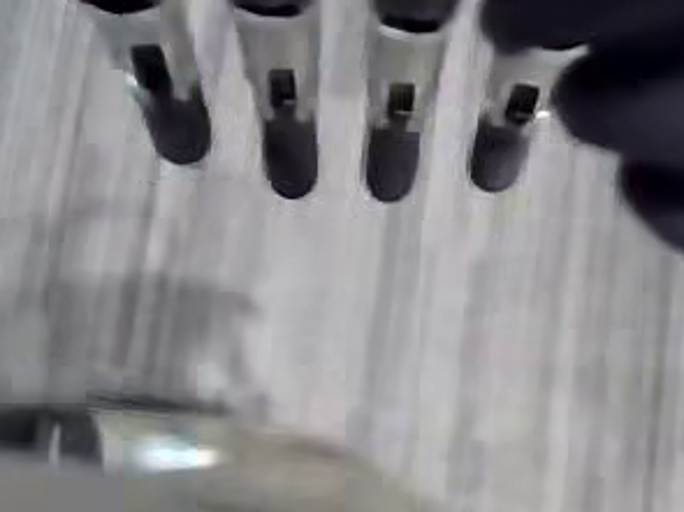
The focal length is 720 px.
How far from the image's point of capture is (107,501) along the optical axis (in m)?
0.144

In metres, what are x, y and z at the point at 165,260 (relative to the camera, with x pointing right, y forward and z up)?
(-0.166, 0.700, -0.007)

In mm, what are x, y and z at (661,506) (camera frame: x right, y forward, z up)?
(327, 703, -255)

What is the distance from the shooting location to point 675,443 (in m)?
0.718

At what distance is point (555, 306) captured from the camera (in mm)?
733

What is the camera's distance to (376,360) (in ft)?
2.292

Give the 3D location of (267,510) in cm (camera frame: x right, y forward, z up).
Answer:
(-1.6, 15.4, -5.6)

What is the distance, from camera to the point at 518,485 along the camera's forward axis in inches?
27.08

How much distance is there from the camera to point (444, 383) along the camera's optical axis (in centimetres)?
70.2

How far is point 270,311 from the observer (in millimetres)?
695

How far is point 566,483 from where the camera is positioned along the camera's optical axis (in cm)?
69.6

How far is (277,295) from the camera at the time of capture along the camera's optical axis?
2.297 ft
